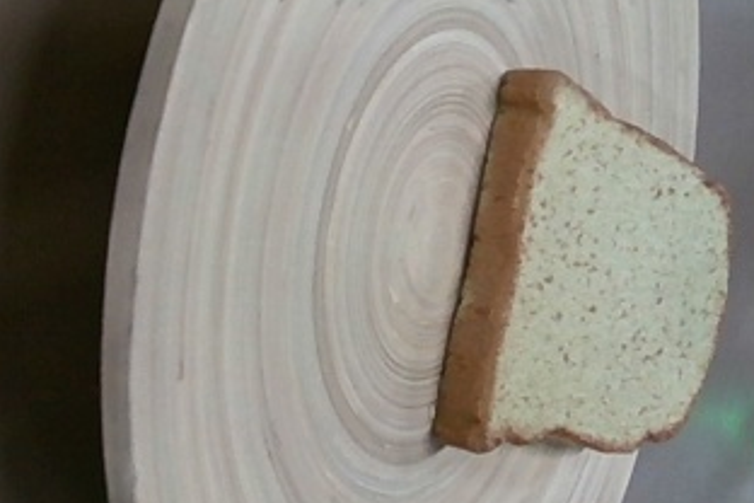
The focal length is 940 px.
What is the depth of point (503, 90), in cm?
28.5
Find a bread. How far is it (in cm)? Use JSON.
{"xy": [600, 250], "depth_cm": 30.6}
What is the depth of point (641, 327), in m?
0.33
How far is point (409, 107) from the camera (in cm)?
24.9
